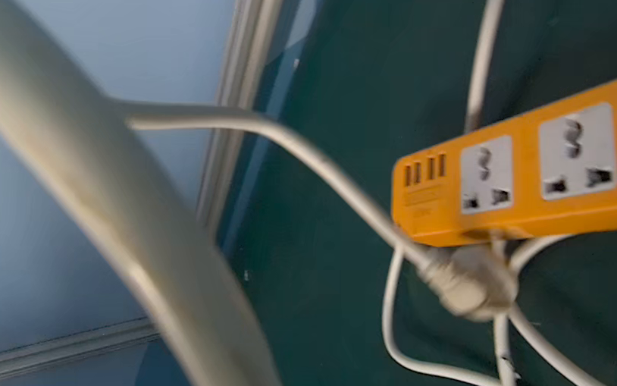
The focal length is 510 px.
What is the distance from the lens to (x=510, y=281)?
0.302m

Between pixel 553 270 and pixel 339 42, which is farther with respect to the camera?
pixel 339 42

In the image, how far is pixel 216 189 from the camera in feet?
1.997

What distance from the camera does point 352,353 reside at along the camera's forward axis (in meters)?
0.503

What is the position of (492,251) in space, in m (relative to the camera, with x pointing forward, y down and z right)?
(0.302, 0.030, 0.103)

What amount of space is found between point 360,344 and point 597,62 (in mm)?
315

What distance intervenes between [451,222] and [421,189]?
0.032 meters

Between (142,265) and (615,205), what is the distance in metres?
0.202

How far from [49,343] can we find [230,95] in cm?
67.2

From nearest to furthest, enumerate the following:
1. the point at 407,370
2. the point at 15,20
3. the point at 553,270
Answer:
the point at 15,20
the point at 553,270
the point at 407,370

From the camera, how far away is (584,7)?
24.9cm

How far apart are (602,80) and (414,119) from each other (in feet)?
0.456

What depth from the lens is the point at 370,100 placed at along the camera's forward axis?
1.379ft

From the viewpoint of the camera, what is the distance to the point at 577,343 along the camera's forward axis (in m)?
0.281

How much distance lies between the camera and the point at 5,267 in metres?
0.672

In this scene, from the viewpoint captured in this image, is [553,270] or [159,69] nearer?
[553,270]

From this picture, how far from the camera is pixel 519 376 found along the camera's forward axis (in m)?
0.319

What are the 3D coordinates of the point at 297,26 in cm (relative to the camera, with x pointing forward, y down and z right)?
(49.5, -15.4, -1.2)

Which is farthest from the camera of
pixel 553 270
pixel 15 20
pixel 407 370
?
pixel 407 370

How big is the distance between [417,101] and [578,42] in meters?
0.125

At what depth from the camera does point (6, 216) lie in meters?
0.586

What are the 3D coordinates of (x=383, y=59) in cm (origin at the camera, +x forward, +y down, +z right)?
(39.7, -9.8, 5.6)
